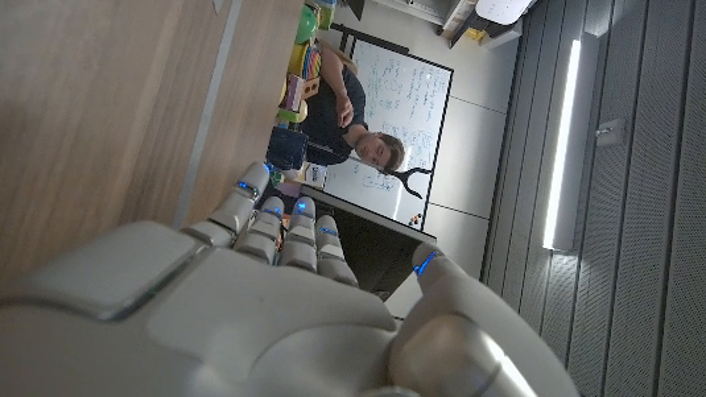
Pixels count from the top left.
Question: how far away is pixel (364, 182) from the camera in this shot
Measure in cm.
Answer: 205.0 centimetres

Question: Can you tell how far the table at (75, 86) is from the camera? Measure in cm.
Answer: 12.8 centimetres

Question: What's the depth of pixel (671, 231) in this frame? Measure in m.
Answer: 1.188 metres

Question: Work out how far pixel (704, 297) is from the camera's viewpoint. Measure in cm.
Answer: 105.0 centimetres

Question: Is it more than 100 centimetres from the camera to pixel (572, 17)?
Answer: yes

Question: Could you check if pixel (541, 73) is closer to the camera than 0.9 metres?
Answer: no

